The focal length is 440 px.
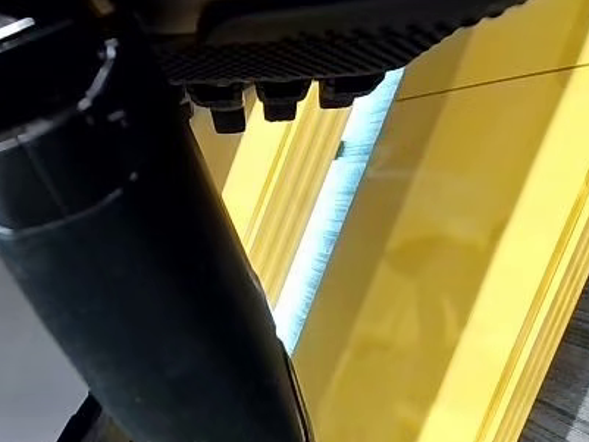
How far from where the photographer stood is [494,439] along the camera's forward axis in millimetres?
447

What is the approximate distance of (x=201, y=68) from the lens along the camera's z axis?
0.07 metres

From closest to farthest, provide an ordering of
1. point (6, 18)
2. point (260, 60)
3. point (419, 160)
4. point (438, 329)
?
1. point (6, 18)
2. point (260, 60)
3. point (438, 329)
4. point (419, 160)

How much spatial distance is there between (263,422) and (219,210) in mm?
38

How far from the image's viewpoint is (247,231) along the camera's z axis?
1.167 ft

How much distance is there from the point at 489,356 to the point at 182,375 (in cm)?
47.8

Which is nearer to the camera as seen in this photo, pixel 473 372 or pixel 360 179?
pixel 473 372

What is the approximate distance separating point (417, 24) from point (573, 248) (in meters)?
0.46

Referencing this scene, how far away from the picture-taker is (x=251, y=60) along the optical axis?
2.66 inches

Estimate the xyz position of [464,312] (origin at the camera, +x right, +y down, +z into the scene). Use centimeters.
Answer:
(21.7, 11.8, 60.1)

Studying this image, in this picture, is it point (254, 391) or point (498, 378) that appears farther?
point (498, 378)

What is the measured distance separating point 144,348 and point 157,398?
0.40 inches

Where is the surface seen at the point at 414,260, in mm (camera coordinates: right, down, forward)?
(185, 63, 721)

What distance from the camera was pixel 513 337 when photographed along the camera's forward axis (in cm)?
46.3

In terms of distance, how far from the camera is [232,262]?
6.6cm

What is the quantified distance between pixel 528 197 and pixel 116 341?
52.3 centimetres

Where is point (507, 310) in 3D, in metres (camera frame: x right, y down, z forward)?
(0.213, 0.092, 0.478)

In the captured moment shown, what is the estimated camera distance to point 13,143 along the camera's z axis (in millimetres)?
45

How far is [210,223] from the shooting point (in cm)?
6.2

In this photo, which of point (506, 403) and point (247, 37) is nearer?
point (247, 37)

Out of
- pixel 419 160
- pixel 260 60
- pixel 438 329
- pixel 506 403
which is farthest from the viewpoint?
pixel 419 160

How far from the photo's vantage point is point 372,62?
0.245 ft
